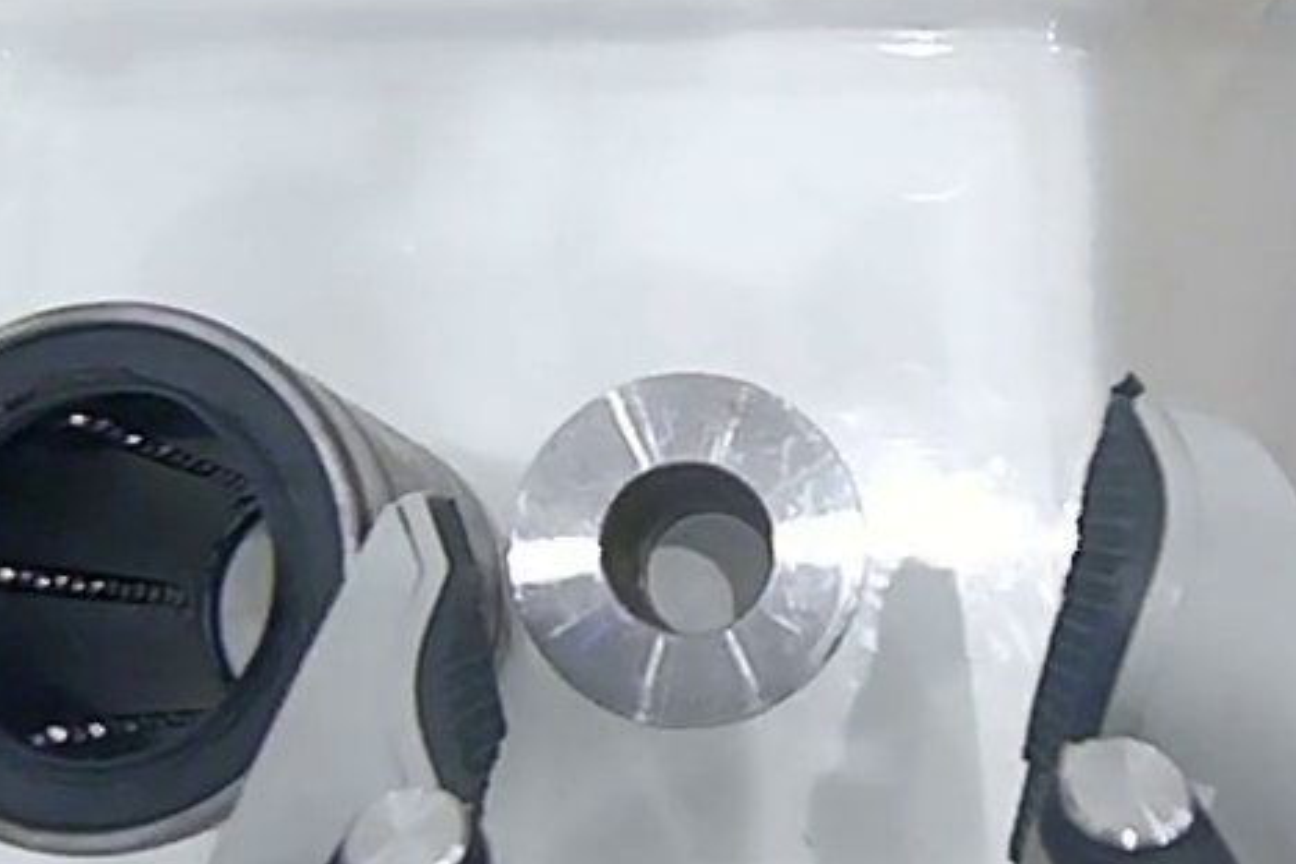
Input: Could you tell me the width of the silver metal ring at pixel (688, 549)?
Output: Maybe 37mm.
